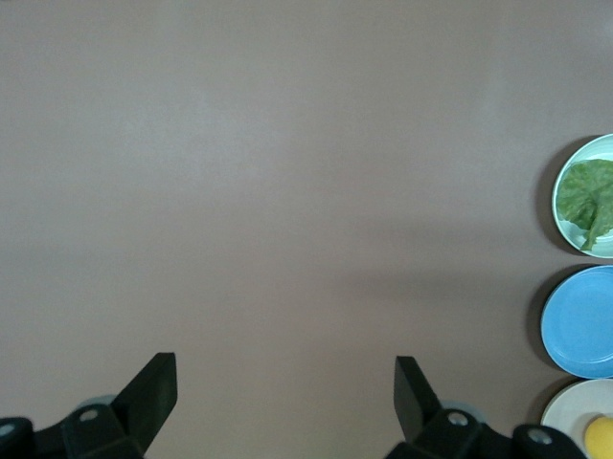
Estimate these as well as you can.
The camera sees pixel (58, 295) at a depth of 64 cm.
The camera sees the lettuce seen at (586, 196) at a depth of 60 cm.
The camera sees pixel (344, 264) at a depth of 63 cm.
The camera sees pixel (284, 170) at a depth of 61 cm.
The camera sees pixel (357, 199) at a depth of 61 cm.
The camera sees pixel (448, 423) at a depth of 10 cm.
